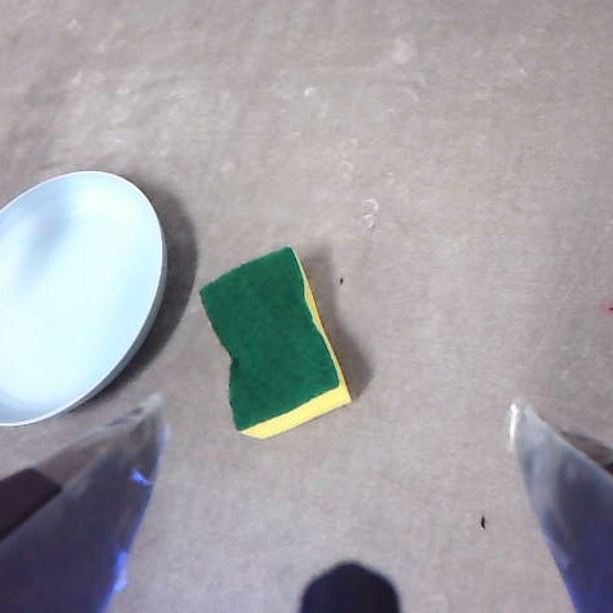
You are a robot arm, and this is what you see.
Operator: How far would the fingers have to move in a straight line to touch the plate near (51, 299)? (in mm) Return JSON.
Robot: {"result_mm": 380}
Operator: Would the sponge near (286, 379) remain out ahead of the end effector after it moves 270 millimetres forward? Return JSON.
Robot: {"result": false}
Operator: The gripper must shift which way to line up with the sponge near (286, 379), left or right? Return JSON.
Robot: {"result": "left"}
